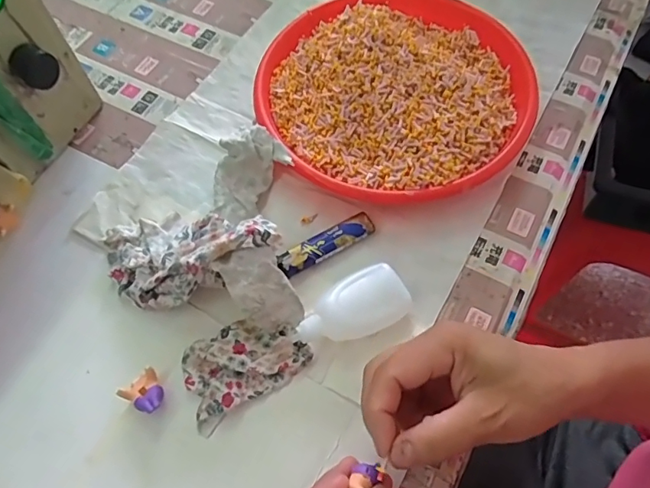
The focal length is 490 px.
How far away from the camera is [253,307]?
1.106 feet

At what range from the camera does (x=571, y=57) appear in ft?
1.531

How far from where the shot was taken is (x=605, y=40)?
0.477 meters

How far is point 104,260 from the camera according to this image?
0.389 m

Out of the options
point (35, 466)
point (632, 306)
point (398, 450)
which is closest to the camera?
point (398, 450)

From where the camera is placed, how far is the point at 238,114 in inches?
17.92

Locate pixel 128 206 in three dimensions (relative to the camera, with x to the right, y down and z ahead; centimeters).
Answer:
(-16.2, -3.1, 40.7)

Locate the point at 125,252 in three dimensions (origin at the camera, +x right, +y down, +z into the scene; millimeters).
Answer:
(-151, 7, 374)

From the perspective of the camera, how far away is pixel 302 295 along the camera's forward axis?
1.215ft

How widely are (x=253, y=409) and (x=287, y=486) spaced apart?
53 millimetres

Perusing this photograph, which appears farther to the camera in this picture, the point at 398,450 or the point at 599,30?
the point at 599,30

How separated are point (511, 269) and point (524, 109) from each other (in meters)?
0.137

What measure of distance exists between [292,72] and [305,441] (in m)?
0.311

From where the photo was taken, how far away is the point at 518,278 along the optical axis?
0.373 metres

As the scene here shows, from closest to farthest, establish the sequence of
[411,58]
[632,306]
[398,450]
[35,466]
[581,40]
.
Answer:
[398,450] → [35,466] → [411,58] → [581,40] → [632,306]

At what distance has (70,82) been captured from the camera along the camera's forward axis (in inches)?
16.74

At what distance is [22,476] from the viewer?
1.040 feet

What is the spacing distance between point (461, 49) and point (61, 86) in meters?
0.355

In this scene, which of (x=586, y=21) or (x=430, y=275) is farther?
(x=586, y=21)

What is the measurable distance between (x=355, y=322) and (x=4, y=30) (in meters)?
0.326

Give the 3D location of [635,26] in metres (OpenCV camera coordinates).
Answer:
(0.314, -0.220, 0.499)

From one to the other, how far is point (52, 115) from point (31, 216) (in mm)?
89

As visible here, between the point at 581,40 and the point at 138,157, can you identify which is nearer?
the point at 138,157
